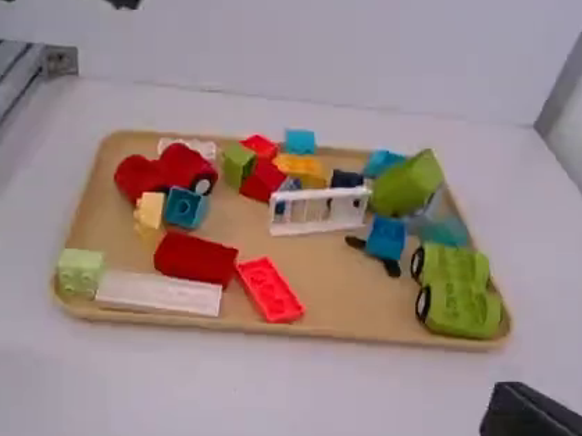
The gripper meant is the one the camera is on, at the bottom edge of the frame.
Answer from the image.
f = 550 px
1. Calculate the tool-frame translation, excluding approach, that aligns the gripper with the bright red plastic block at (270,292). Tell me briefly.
Shift 3.5 cm right and 17.5 cm down.
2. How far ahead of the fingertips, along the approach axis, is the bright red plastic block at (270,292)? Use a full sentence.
The bright red plastic block at (270,292) lies ahead of the gripper tips, along the gripper axis, by 30.0 cm.
